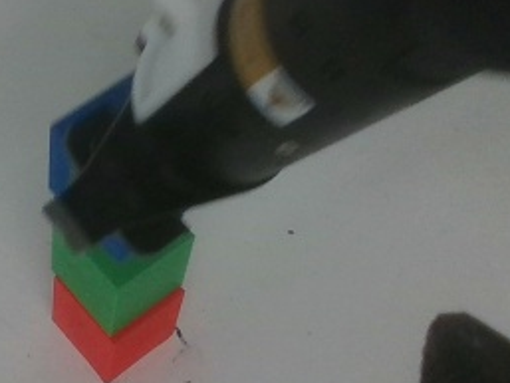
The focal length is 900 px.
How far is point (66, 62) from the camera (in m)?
0.629
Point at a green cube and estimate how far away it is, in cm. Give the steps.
Position in the image: (120, 288)
Edge pixels: (66, 284), (181, 282)
Apparent size = √((181 - 66)² + (284 - 282)²) = 115 px
Actual size ≈ 5.8 cm
Depth = focal length × actual size / apparent size = 900 × 5.8 / 115 = 45.4 cm
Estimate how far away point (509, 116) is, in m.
0.621
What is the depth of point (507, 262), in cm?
55.0
